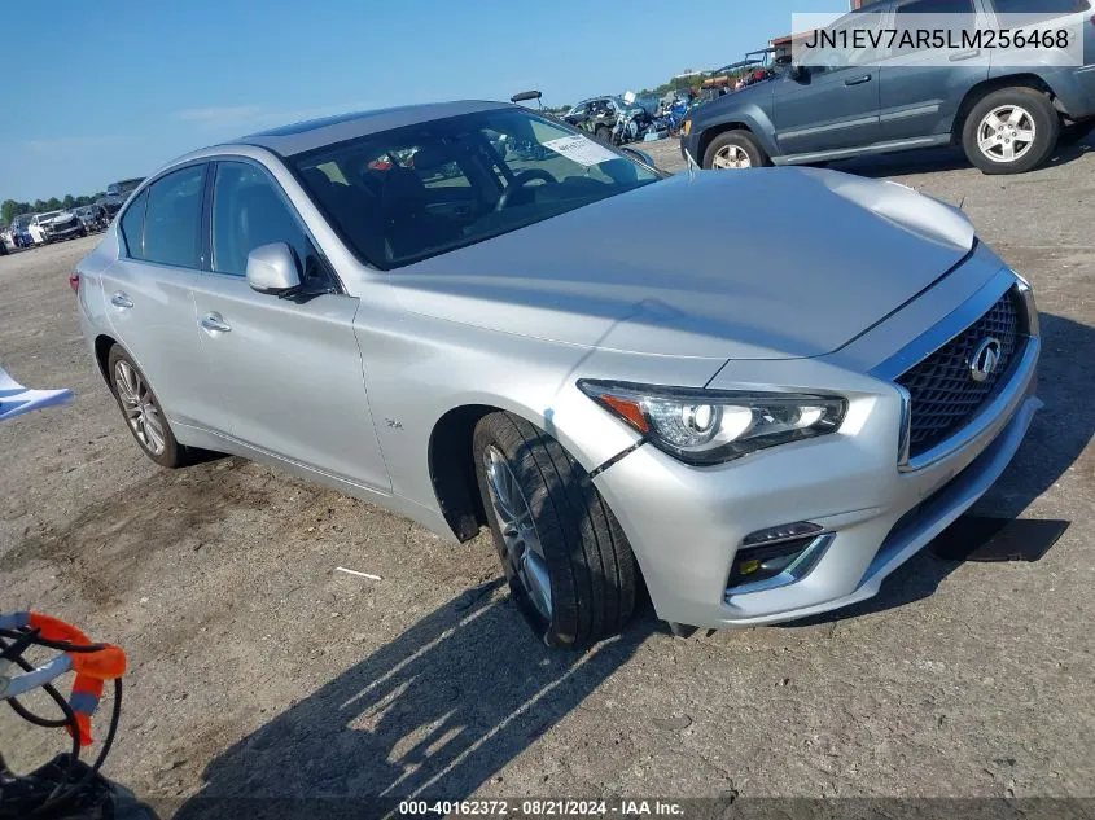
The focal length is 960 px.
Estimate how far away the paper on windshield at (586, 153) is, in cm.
443.8
